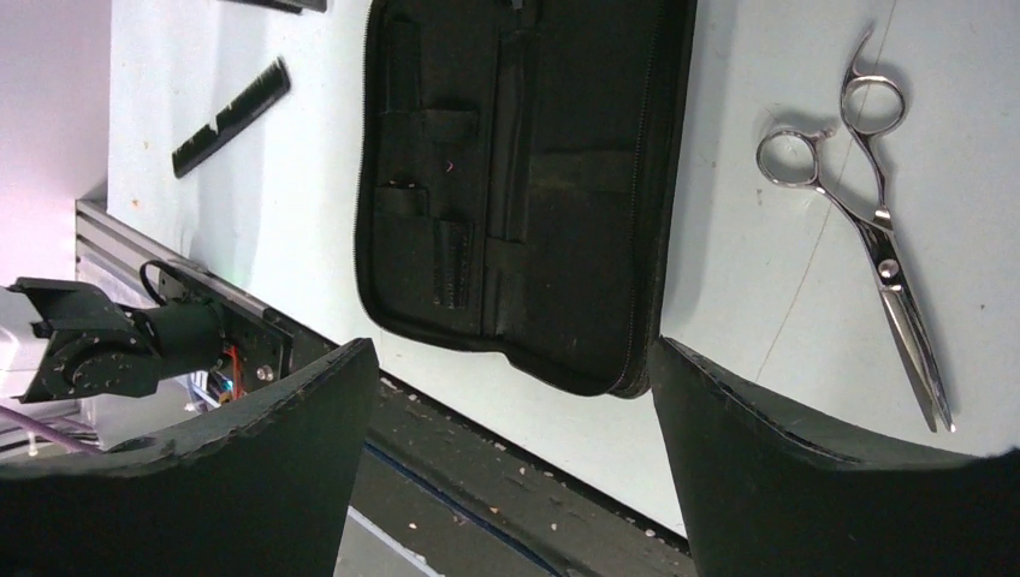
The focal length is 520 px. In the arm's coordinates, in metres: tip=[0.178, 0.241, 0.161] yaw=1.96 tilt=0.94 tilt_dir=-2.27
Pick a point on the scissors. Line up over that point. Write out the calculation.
Scissors: at (872, 225)
Where the gripper would land: (634, 312)
Gap right in the image ≈ 0.090 m
Gap up in the image ≈ 0.039 m
Image right, in the arm's axes = (cos(yaw), sin(yaw)) = (cos(1.96), sin(1.96)) = (-0.379, 0.925)
Image up, in the arm's axes = (-sin(yaw), cos(yaw)) = (-0.925, -0.379)
Move = gap right × image right + gap up × image up = 0.090 × (-0.379, 0.925) + 0.039 × (-0.925, -0.379) = (-0.070, 0.068) m
Goal = tip + move = (0.178, 0.241) + (-0.070, 0.068) = (0.108, 0.309) m
Distance to move = √((-0.070)² + 0.068²) = 0.098 m
Lined up already (within 0.02 m)? 0.098 ≥ 0.02, so no
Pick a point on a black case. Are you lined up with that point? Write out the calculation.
Black case: at (526, 90)
Where the gripper would land: (634, 312)
Gap right in the image ≈ -0.072 m
Gap up in the image ≈ 0.115 m
Image right, in the arm's axes = (cos(yaw), sin(yaw)) = (cos(1.96), sin(1.96)) = (-0.379, 0.925)
Image up, in the arm's axes = (-sin(yaw), cos(yaw)) = (-0.925, -0.379)
Move = gap right × image right + gap up × image up = -0.072 × (-0.379, 0.925) + 0.115 × (-0.925, -0.379) = (-0.079, -0.110) m
Goal = tip + move = (0.178, 0.241) + (-0.079, -0.110) = (0.099, 0.131) m
Distance to move = √((-0.079)² + (-0.110)²) = 0.135 m
Lined up (within 0.02 m)? 0.135 ≥ 0.02, so no
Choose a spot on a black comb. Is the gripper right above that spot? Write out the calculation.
Black comb: at (267, 89)
Where the gripper would land: (634, 312)
Gap right in the image ≈ -0.314 m
Gap up in the image ≈ 0.154 m
Image right, in the arm's axes = (cos(yaw), sin(yaw)) = (cos(1.96), sin(1.96)) = (-0.379, 0.925)
Image up, in the arm's axes = (-sin(yaw), cos(yaw)) = (-0.925, -0.379)
Move = gap right × image right + gap up × image up = -0.314 × (-0.379, 0.925) + 0.154 × (-0.925, -0.379) = (-0.023, -0.349) m
Goal = tip + move = (0.178, 0.241) + (-0.023, -0.349) = (0.155, -0.108) m
Distance to move = √((-0.023)² + (-0.349)²) = 0.350 m
Lined up (within 0.02 m)? 0.350 ≥ 0.02, so no
